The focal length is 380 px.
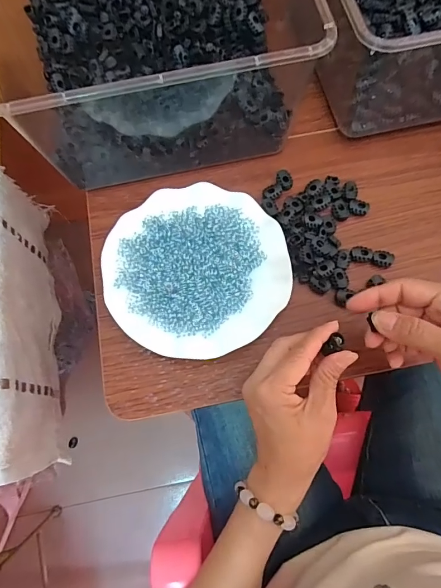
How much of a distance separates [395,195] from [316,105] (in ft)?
0.479

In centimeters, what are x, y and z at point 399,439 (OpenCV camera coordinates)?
(22.5, 18.2, 47.6)

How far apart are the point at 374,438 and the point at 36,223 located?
56.6 cm

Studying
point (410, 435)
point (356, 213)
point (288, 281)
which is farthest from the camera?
point (410, 435)

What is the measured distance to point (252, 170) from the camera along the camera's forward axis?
18.00 inches

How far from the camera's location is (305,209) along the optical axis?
0.420m

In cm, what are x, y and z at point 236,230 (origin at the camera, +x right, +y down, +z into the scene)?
(1.7, -6.6, 39.8)

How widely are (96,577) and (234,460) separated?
1.906 feet

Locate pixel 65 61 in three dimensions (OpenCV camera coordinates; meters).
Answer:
(-0.173, -0.258, 0.433)

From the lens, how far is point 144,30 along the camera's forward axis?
1.440ft

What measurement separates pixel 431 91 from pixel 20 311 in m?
0.532

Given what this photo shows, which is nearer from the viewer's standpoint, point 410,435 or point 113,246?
point 113,246

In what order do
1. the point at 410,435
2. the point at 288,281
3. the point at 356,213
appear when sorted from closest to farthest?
the point at 288,281, the point at 356,213, the point at 410,435

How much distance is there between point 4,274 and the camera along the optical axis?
0.449 metres

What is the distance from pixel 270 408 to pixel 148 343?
134 millimetres

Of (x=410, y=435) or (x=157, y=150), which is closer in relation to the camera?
(x=157, y=150)

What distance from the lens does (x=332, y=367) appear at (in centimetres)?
31.0

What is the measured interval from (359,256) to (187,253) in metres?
0.179

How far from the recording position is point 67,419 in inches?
32.85

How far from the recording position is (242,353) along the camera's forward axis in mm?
387

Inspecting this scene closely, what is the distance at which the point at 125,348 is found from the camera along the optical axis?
0.394 meters

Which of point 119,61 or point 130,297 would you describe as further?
point 119,61

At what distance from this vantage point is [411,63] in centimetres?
41.6
